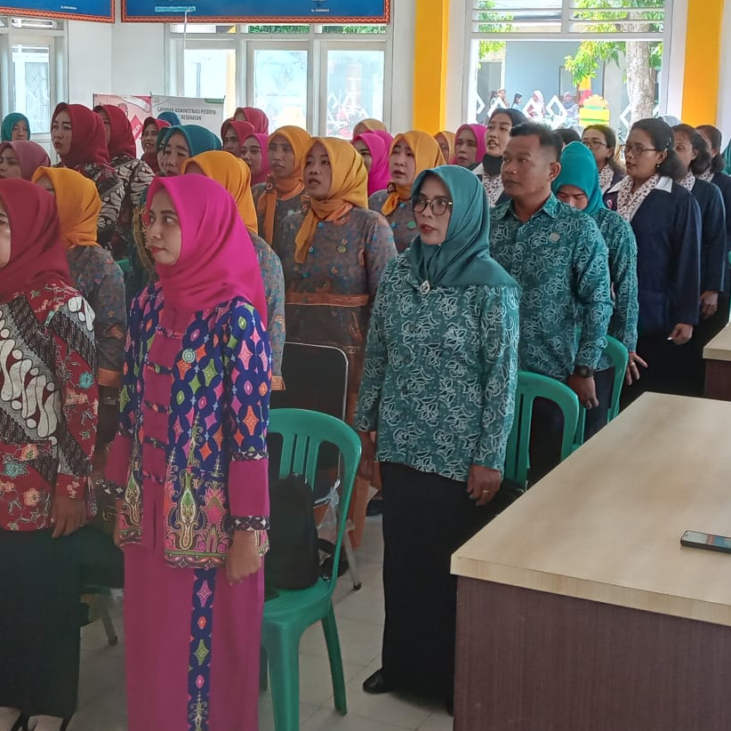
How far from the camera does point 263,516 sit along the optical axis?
256 centimetres

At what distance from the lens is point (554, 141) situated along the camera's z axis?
385 cm

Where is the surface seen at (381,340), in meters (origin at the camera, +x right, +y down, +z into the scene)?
(0.04, -0.07, 3.18)

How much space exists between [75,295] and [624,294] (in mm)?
2213

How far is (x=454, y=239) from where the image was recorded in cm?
298

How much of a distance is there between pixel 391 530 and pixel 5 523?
976 mm

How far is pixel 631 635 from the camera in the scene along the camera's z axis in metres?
2.21

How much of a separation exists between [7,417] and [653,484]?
1.49 m

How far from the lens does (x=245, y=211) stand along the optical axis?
4.00m

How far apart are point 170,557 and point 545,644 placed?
2.64 ft

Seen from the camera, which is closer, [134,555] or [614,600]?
[614,600]

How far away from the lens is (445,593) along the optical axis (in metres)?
3.15

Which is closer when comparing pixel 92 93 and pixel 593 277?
pixel 593 277

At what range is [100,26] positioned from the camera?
1033cm

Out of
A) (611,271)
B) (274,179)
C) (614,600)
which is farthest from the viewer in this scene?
(274,179)

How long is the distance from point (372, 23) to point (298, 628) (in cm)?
752

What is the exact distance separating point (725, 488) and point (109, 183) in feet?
12.6

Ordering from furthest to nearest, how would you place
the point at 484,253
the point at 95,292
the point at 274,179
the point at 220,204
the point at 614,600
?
the point at 274,179 → the point at 95,292 → the point at 484,253 → the point at 220,204 → the point at 614,600

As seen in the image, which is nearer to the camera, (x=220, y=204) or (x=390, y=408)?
(x=220, y=204)

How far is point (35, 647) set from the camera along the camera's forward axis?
2950 millimetres

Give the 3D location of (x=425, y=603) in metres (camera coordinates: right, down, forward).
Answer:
(0.16, 0.62, 3.17)

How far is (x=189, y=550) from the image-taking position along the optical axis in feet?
8.38

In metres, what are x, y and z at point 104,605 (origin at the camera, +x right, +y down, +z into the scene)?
(-0.80, 0.73, 3.70)
